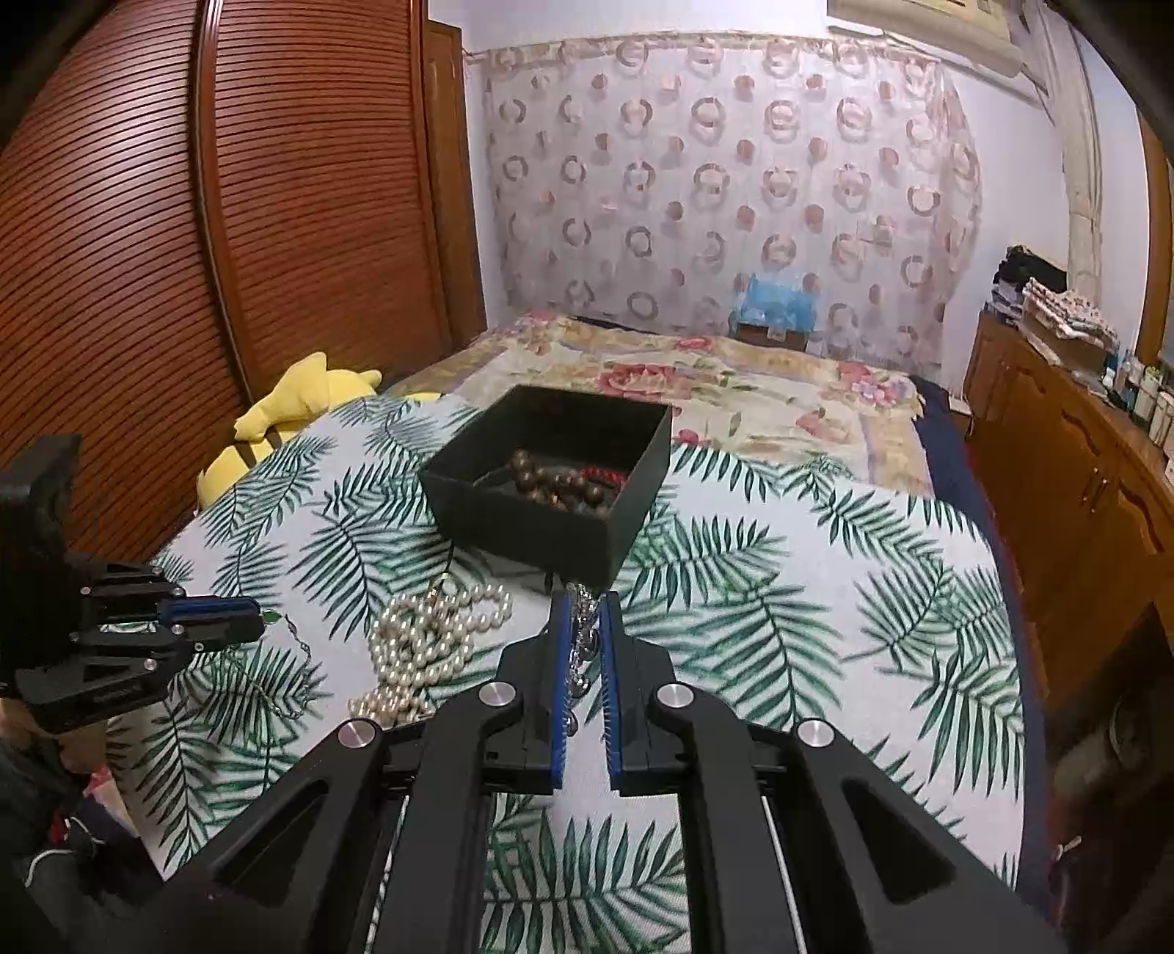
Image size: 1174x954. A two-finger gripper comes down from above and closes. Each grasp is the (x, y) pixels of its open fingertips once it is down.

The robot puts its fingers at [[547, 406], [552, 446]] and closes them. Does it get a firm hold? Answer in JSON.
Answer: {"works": true}

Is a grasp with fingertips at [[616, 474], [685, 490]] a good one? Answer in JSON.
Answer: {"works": true}

